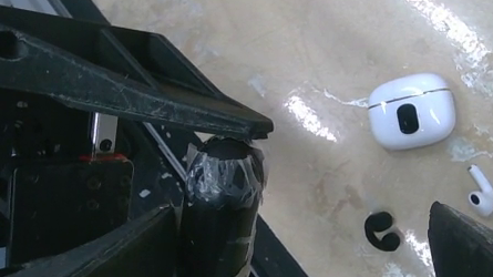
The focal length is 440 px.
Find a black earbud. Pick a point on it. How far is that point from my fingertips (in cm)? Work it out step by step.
Where the fingertips would meet: at (303, 213), depth ≈ 14.9 cm
Black earbud: at (379, 221), depth ≈ 28.9 cm
Ahead = object depth − fingertip depth = 28.9 − 14.9 = 14.0 cm
Right of the fingertips ≈ 4.9 cm
Down from the fingertips ≈ 2.2 cm
Straight-line distance = √(ahead² + right² + down²) = √(14.0² + 4.9² + 2.2²) = 15.0 cm
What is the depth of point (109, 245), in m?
0.102
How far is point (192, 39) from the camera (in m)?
0.376
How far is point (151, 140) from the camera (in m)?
0.393
